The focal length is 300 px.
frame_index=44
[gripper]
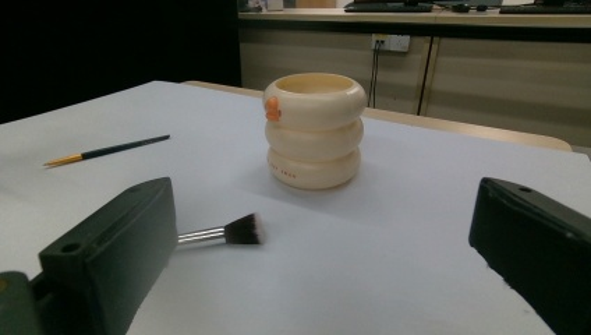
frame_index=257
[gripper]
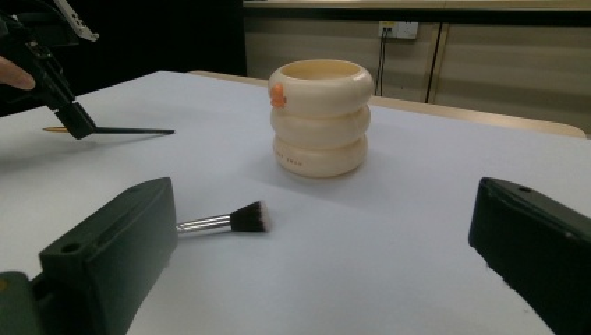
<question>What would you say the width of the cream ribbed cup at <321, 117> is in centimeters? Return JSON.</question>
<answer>{"answer_cm": 10}</answer>
